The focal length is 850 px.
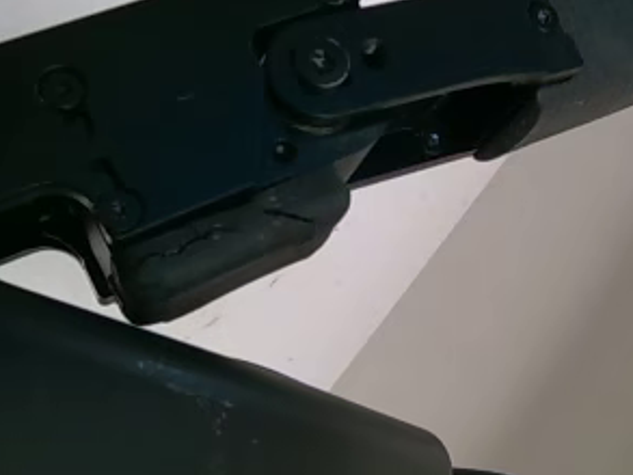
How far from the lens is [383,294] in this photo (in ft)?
2.103

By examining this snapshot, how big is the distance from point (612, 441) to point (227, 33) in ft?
2.697

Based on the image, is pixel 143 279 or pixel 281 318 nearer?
pixel 143 279

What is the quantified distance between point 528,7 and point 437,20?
0.011 meters

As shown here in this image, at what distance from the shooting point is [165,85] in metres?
0.079

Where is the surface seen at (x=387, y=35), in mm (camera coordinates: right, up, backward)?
(7, 20, -83)

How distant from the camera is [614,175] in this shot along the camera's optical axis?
36.28 inches

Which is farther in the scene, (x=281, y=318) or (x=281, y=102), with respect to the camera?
(x=281, y=318)

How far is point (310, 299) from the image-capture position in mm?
548

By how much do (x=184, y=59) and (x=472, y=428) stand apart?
809mm

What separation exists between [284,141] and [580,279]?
85.4cm

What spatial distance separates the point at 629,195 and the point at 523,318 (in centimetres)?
18.7

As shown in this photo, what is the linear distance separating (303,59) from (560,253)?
0.858 metres

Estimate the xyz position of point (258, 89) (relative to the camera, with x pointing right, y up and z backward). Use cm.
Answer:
(-0.5, 1.4, -8.1)

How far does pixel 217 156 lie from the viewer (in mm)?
79

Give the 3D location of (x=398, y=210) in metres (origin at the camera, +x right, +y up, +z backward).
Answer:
(0.058, 0.019, -0.589)

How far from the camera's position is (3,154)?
0.074 metres

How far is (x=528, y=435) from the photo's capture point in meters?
0.833

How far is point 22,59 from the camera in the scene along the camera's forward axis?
76mm

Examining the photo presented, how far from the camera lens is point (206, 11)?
3.17 inches
